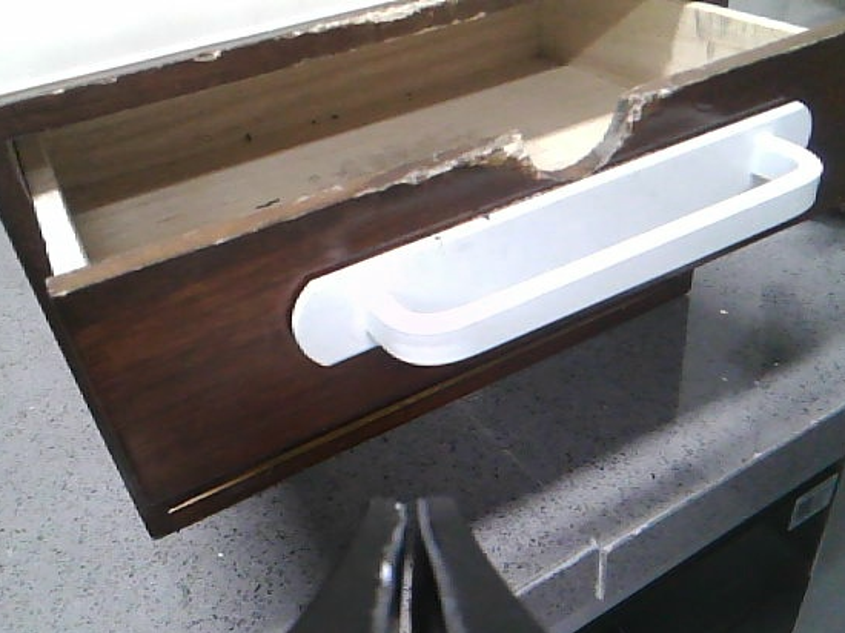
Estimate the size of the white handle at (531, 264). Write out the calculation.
True span ≈ 18.4 cm
Endpoints: (304, 351), (816, 156)
Span in the image = √((816 - 304)² + (351 - 156)²) = 548 px
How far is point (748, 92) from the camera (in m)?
0.268
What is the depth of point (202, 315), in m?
0.207
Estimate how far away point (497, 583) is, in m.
0.088
